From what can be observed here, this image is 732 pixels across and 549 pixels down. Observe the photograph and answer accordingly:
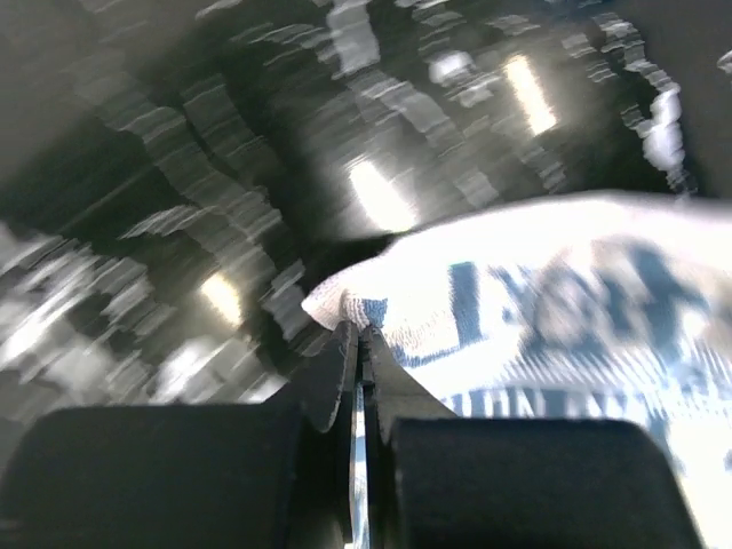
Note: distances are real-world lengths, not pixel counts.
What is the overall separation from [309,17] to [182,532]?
135 mm

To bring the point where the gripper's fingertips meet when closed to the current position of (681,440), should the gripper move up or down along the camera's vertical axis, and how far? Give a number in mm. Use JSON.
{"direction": "down", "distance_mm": 49}

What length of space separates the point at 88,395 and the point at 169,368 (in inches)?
1.14

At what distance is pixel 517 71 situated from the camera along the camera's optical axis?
0.141 m

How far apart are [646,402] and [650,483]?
0.580 feet

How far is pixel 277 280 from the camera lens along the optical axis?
150mm

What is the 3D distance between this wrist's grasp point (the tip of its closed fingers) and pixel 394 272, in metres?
0.024

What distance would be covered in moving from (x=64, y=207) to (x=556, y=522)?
15.1 centimetres

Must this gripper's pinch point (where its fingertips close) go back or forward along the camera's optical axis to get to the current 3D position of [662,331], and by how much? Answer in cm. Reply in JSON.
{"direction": "forward", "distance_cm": 2.2}

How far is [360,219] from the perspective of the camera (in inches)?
5.81

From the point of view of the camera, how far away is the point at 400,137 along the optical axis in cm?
14.2

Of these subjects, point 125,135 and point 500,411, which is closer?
point 125,135

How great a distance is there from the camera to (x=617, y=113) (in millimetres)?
150

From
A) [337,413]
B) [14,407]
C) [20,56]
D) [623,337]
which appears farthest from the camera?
[623,337]

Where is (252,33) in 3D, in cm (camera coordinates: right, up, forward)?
(-3.3, 7.0, 12.7)

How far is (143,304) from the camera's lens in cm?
14.5

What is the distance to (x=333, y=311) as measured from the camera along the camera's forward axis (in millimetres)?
149

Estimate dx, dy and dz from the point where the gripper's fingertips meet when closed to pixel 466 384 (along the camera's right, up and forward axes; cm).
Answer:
(3.8, -2.0, 1.6)

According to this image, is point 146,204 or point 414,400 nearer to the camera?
point 414,400

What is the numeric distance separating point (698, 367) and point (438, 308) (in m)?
0.113

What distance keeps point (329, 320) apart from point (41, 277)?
0.299 ft

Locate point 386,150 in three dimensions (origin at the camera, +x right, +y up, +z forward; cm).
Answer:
(0.6, 4.1, 14.2)

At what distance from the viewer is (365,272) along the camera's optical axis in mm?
148

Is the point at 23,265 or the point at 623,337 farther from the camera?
the point at 623,337

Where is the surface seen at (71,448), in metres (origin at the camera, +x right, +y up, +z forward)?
(-0.022, -0.013, 0.033)

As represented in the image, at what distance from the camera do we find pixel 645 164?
6.19 inches

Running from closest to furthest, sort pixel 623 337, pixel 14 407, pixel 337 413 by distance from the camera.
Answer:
pixel 337 413, pixel 14 407, pixel 623 337
